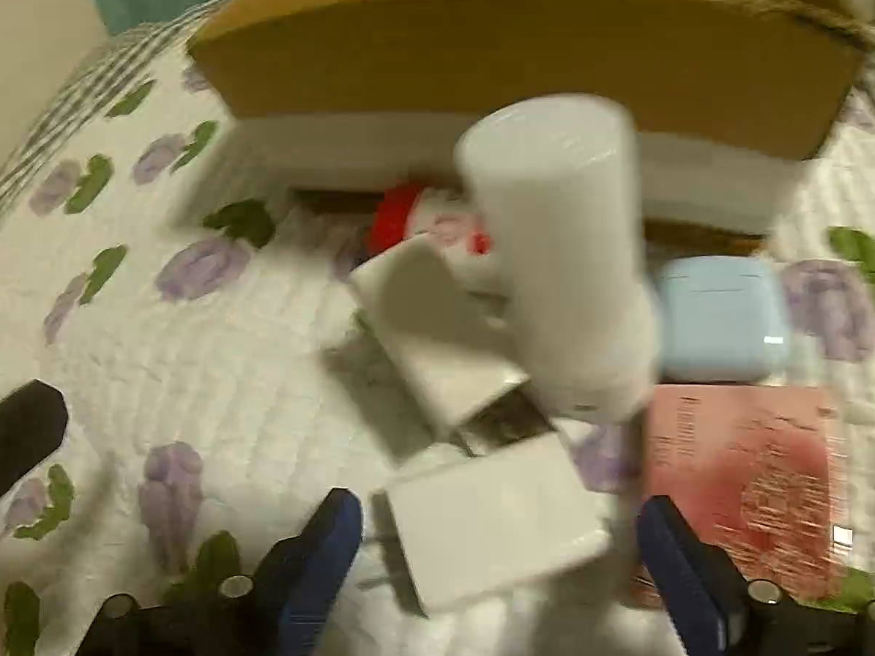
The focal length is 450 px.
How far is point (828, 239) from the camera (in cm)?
14.6
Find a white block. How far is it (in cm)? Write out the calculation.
Pixel: (434, 332)
Edge pixels: (391, 360), (484, 300)
Size in pixels = sqrt((484 - 391)**2 + (360 - 300)**2) = 111 px
Physical size ~ 3.0 cm
Depth = focal length * physical size / size in pixels = 450 * 3.0 / 111 = 12.2 cm
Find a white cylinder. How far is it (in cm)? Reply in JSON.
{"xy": [559, 251], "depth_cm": 8.3}
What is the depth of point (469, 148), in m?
0.077
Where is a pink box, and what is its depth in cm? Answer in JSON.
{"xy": [752, 479], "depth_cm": 11.5}
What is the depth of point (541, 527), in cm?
11.2
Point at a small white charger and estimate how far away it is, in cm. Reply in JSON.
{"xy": [496, 524], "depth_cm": 11.1}
